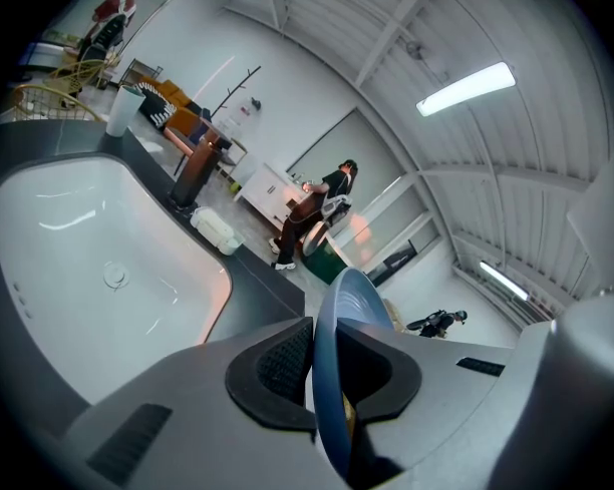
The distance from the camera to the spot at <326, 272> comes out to 2.46 m.
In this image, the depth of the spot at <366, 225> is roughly 2.88 m.
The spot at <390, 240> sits 3.07 m from the camera.
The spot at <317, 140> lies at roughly 2.29 m from the camera.
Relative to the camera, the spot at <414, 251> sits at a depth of 3.33 m.
